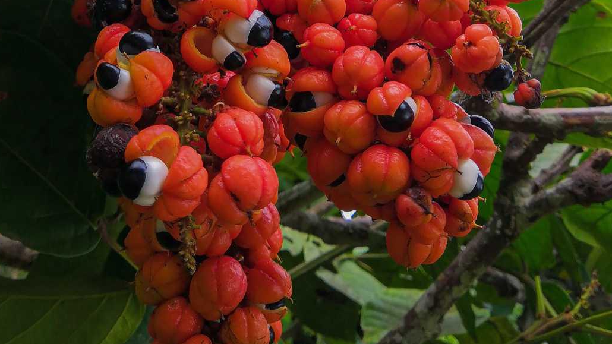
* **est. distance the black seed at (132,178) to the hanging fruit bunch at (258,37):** 5 cm
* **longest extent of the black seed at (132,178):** 1 cm
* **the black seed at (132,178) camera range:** 27 cm
